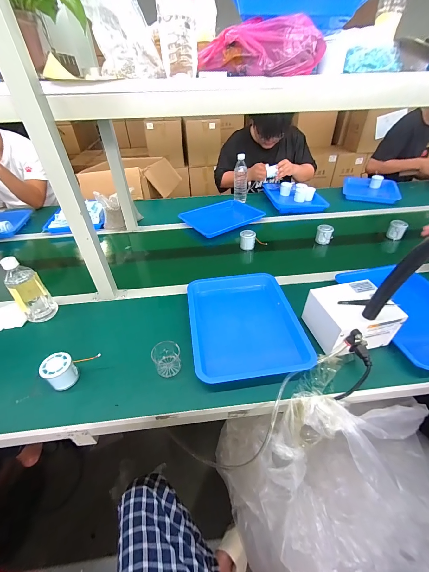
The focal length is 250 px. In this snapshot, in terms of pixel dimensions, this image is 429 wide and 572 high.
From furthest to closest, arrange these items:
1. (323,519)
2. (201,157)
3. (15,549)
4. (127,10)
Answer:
(201,157)
(15,549)
(127,10)
(323,519)

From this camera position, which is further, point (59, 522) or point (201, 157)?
point (201, 157)

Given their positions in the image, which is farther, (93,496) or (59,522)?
(93,496)

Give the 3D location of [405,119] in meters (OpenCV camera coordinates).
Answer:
(1.131, -0.985, 1.463)

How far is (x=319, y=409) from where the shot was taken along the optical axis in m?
0.492

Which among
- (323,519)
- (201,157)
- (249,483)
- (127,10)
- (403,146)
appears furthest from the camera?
(201,157)

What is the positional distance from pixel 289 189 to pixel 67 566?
5.708 ft

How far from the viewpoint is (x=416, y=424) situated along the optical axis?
0.556 meters

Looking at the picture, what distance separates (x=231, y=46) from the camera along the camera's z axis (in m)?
0.508

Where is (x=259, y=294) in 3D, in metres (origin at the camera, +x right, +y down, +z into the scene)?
(0.133, 0.024, 0.723)

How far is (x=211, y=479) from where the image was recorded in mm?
974

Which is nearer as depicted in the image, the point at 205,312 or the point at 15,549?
the point at 205,312

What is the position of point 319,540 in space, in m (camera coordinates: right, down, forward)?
(0.188, 0.456, 0.444)

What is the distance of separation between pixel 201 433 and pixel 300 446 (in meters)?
0.553

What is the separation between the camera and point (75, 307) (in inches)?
27.96

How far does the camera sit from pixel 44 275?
145.0 cm

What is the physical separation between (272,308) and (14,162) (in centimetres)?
145.2

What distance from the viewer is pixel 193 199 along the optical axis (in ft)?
4.978

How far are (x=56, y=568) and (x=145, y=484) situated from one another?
0.569 metres

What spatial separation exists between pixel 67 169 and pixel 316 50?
0.533m

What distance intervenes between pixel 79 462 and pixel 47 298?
0.770 meters

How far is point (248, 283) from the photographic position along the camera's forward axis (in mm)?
749

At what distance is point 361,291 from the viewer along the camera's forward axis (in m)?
0.574
